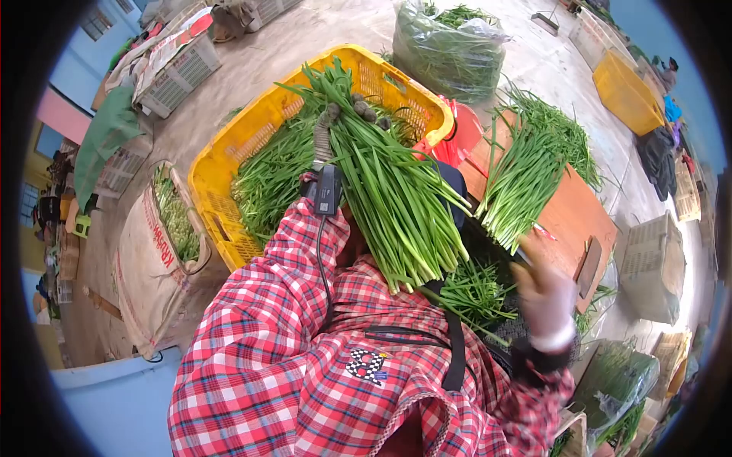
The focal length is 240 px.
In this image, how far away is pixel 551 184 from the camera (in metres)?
0.527

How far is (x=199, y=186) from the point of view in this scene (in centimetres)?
54.1

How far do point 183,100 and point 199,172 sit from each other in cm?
119.6

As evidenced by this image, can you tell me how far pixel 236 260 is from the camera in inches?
20.17

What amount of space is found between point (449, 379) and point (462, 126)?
0.830 m

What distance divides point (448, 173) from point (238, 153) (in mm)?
670

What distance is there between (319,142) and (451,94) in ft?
2.721

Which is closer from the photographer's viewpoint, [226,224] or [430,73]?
[226,224]

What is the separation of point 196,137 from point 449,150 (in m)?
1.321

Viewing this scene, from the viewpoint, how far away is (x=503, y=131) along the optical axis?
0.576m

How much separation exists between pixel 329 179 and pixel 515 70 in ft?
4.873

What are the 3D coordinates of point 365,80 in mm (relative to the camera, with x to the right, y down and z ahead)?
(-34, -508, 705)

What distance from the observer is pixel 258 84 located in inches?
40.33

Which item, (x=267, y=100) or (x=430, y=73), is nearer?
(x=267, y=100)

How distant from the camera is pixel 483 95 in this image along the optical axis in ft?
2.949

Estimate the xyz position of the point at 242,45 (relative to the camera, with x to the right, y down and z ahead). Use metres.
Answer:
(-0.979, -1.325, 1.126)

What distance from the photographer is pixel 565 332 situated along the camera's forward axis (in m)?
0.189

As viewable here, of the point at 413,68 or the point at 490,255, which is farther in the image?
the point at 413,68

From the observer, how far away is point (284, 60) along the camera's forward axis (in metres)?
1.060

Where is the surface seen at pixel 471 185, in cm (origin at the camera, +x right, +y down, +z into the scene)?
(24.4, -10.2, 55.3)

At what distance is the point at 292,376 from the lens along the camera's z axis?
14.9cm
